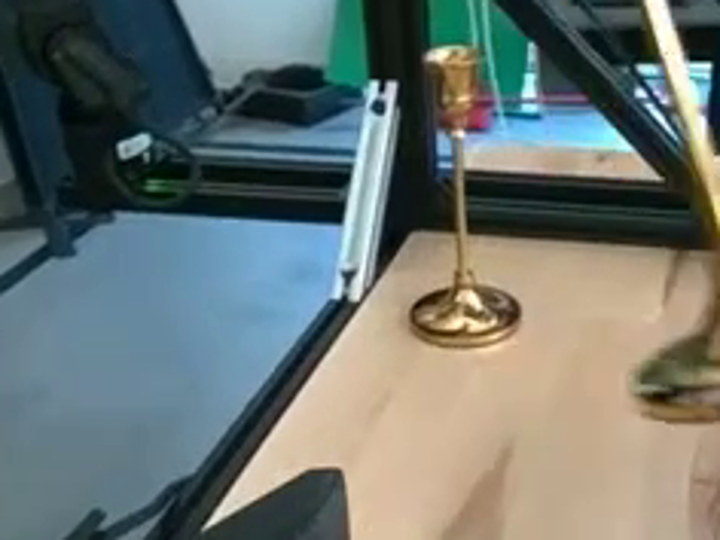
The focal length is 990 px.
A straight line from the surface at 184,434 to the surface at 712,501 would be 68 in long.
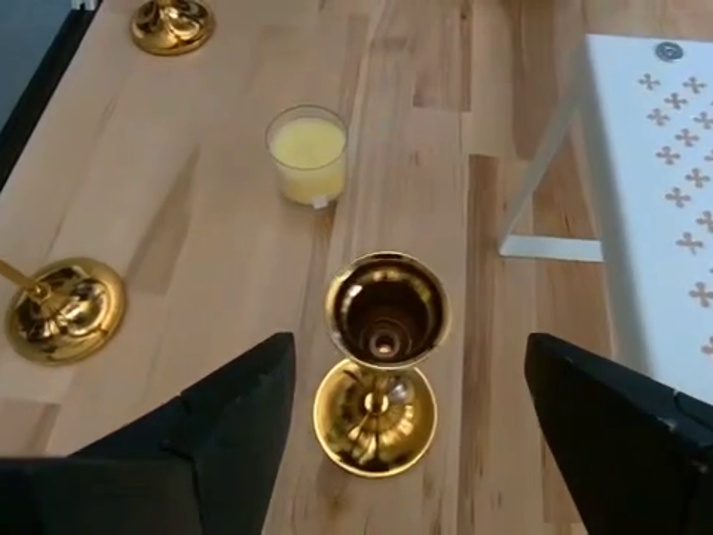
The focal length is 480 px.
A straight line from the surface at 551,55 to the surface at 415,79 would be 5 in long.
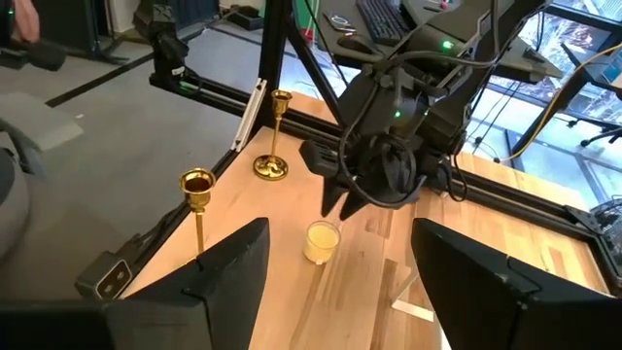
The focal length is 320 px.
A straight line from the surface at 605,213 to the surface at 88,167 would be 98 in long.
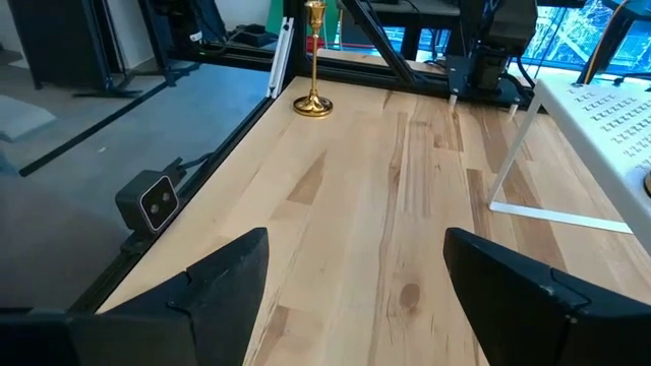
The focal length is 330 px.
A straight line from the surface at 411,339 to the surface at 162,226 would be 10 in long.
